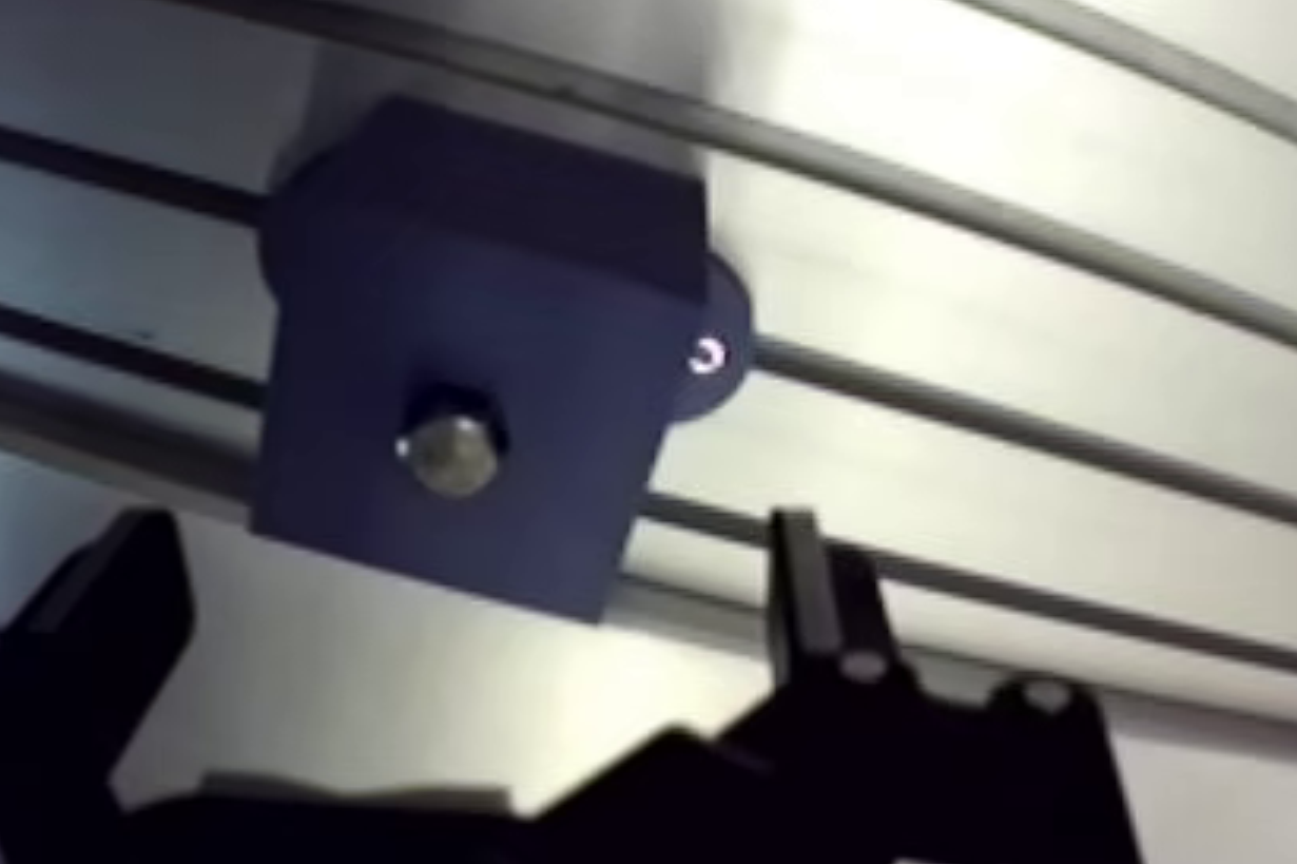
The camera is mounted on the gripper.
Question: Quick one: is the dark blue block under 10 centimetres wide?
Answer: Yep

